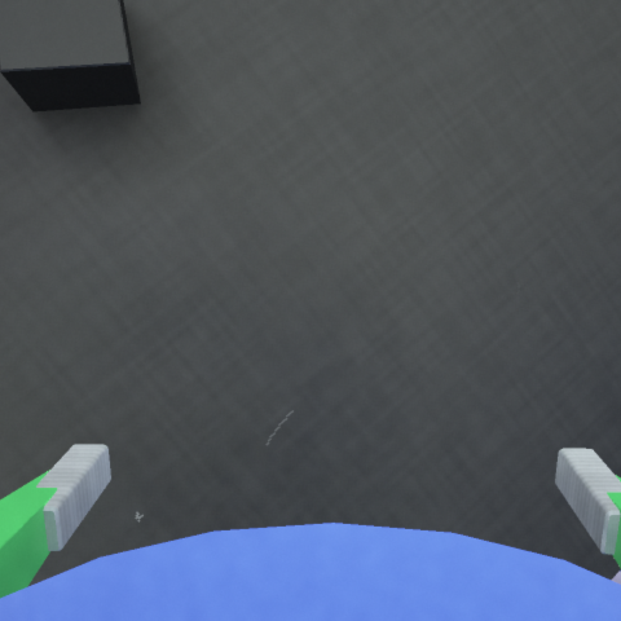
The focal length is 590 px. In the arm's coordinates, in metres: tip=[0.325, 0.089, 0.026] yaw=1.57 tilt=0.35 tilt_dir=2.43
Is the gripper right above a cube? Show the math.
Cube: pixel (65, 52)
Where the gripper would land: (290, 415)
Error right in the picture ≈ -0.060 m
Error up in the picture ≈ 0.094 m
Picture right, in the arm's axes = (cos(yaw), sin(yaw)) = (cos(1.57), sin(1.57)) = (0.001, 1.000)
Picture up, in the arm's axes = (-sin(yaw), cos(yaw)) = (-1.000, 0.001)
Move = error right × picture right + error up × picture up = -0.060 × (0.001, 1.000) + 0.094 × (-1.000, 0.001) = (-0.094, -0.060) m
Target = tip + move = (0.325, 0.089) + (-0.094, -0.060) = (0.231, 0.029) m
Length of the move = √((-0.094)² + (-0.060)²) = 0.112 m
Lined up (within 0.02 m)? 0.112 ≥ 0.02, so no
